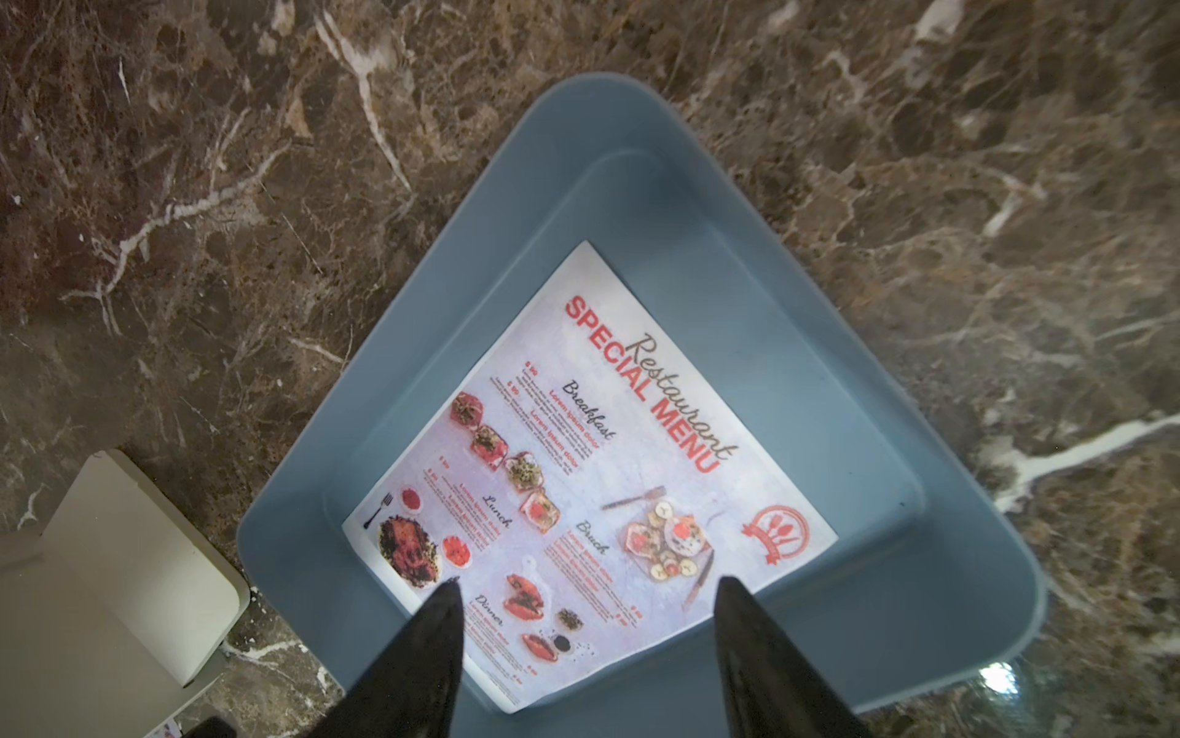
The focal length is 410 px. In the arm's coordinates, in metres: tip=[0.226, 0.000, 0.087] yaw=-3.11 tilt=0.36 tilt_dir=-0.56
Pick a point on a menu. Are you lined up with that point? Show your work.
Menu: pixel (584, 488)
Spot straight below the gripper: (647, 453)
Offset right in the picture ≈ -0.026 m
Offset up in the picture ≈ -0.018 m
Picture right, in the arm's axes = (cos(yaw), sin(yaw)) = (cos(-3.11), sin(-3.11)) = (-1.000, -0.032)
Picture up, in the arm's axes = (-sin(yaw), cos(yaw)) = (0.032, -1.000)
Move = offset right * picture right + offset up * picture up = -0.026 * (-1.000, -0.032) + (-0.018) * (0.032, -1.000) = (0.025, 0.019) m
Goal = tip + move = (0.226, 0.000) + (0.025, 0.019) = (0.251, 0.019) m
Length of the move = sqrt(0.025^2 + 0.019^2) = 0.031 m
Lined up (within 0.02 m)? 0.031 >= 0.02, so no
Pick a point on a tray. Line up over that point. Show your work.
Tray: pixel (919, 601)
Spot straight below the gripper: (647, 453)
Offset right in the picture ≈ 0.091 m
Offset up in the picture ≈ -0.027 m
Picture right, in the arm's axes = (cos(yaw), sin(yaw)) = (cos(-3.11), sin(-3.11)) = (-1.000, -0.032)
Picture up, in the arm's axes = (-sin(yaw), cos(yaw)) = (0.032, -1.000)
Move = offset right * picture right + offset up * picture up = 0.091 * (-1.000, -0.032) + (-0.027) * (0.032, -1.000) = (-0.092, 0.024) m
Goal = tip + move = (0.226, 0.000) + (-0.092, 0.024) = (0.134, 0.024) m
Length of the move = sqrt((-0.092)^2 + 0.024^2) = 0.095 m
Lined up already (within 0.02 m)? 0.095 >= 0.02, so no
